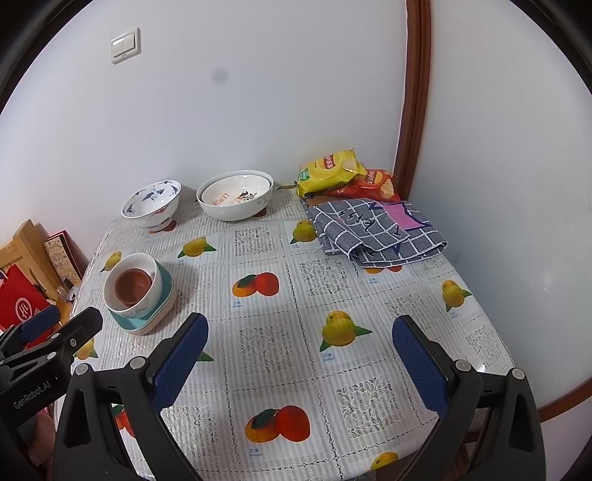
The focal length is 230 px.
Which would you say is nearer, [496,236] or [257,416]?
[257,416]

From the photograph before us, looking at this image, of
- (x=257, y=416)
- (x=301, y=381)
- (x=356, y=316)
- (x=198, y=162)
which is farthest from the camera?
(x=198, y=162)

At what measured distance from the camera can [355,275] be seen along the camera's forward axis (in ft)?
1.356

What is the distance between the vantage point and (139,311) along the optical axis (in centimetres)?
28.4

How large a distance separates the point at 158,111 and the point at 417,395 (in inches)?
32.03

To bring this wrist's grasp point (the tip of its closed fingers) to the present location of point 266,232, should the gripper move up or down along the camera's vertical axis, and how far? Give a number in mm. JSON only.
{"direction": "up", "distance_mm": 80}

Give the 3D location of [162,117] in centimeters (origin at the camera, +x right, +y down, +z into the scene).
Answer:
(-36.6, -35.8, 44.7)

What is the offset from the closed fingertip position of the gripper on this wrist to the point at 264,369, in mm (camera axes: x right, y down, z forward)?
(-52, 128, 158)

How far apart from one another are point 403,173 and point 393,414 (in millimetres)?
704

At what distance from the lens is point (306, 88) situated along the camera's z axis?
497 mm

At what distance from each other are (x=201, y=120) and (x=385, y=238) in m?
0.543

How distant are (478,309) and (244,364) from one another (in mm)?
437

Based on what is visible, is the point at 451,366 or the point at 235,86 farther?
the point at 235,86

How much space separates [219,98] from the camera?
46.3cm

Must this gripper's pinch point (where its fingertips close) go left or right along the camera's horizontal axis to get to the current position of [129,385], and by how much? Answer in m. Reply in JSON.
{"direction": "left", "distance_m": 0.058}

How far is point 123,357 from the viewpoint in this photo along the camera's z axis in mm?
272

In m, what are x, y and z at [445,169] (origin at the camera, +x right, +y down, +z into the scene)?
(0.413, -0.236, 0.524)

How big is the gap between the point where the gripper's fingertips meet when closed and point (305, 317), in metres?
0.235

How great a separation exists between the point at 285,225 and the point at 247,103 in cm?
34.5

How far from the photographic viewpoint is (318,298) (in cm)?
38.1

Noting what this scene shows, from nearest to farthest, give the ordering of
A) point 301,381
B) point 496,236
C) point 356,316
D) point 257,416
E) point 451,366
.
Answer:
point 451,366
point 257,416
point 301,381
point 356,316
point 496,236

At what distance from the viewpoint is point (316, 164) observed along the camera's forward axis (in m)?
0.577

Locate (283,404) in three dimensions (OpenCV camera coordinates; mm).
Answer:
(-23, 201, 252)

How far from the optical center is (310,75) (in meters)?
0.470

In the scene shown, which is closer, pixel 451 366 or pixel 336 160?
pixel 451 366

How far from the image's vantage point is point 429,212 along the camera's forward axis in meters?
0.639

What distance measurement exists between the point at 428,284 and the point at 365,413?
10.71 inches
